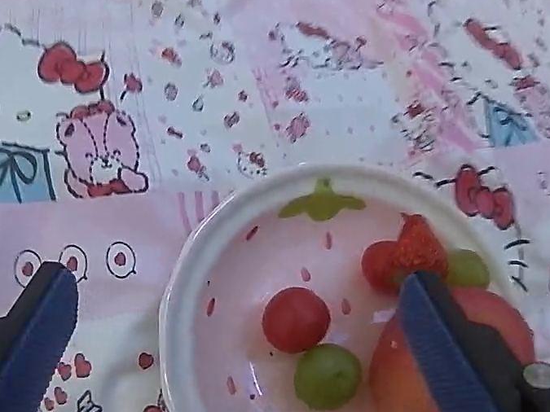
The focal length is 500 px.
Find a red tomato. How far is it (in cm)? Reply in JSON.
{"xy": [295, 322], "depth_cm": 22.2}
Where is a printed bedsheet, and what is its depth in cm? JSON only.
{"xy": [72, 20], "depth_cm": 31.5}
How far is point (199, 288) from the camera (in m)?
0.231
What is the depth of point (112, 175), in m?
0.249
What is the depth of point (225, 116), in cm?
29.5
